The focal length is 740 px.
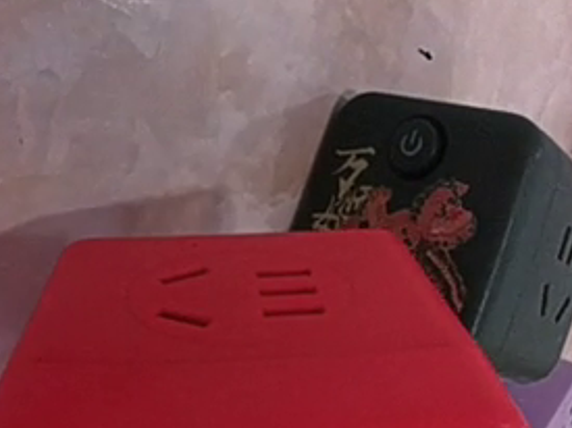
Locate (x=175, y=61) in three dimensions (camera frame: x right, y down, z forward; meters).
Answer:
(-0.023, -0.031, 0.148)

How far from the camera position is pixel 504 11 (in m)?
0.23

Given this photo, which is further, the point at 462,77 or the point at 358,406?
the point at 462,77

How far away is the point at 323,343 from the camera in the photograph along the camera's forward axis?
8.6 centimetres

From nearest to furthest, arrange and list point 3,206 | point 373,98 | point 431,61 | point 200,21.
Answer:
point 3,206 → point 200,21 → point 373,98 → point 431,61

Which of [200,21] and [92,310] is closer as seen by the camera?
[92,310]

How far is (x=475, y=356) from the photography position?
0.08 metres

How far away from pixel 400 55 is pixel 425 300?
0.380ft

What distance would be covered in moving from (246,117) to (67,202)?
47 mm

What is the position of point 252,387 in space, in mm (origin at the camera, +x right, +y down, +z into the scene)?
(-3, 19, 77)

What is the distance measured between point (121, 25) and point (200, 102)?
1.02 inches

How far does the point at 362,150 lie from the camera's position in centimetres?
17.3

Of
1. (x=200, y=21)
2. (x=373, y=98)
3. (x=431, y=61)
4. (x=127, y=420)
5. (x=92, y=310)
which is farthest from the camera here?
(x=431, y=61)

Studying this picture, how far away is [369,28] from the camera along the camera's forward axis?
18.8 centimetres

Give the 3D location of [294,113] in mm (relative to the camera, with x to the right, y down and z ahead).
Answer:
(2, -24, 175)

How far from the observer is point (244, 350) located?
85 mm

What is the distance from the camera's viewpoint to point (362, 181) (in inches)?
6.71

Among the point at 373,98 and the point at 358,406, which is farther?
the point at 373,98

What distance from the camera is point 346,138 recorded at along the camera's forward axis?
177 millimetres

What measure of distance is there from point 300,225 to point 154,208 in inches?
1.63

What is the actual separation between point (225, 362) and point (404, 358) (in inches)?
0.80

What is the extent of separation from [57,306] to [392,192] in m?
0.09

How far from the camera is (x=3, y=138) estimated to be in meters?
0.12
